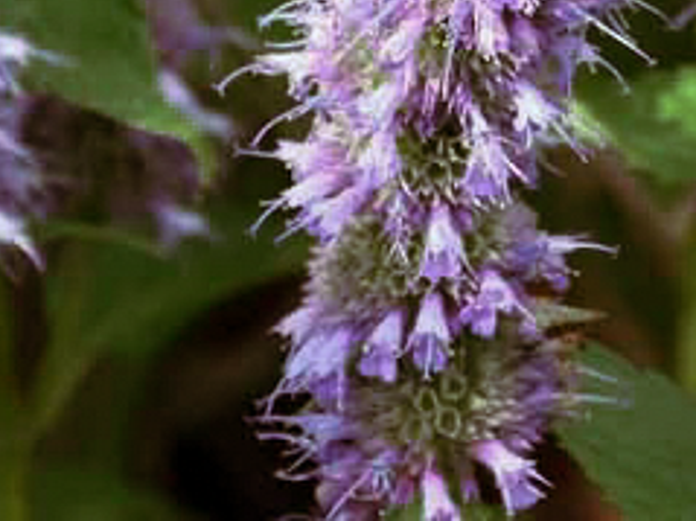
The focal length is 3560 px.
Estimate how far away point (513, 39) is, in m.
0.27
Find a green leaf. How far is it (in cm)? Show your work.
Location: (144, 295)
Edges: (42, 356), (298, 245)
Apparent size = √((298 - 42)² + (356 - 245)²) = 279 px
Actual size ≈ 2.9 cm
Depth = focal length · actual size / apparent size = 3560 · 2.9 / 279 = 37.0 cm
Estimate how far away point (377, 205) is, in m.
0.28
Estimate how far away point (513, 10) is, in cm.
27.3
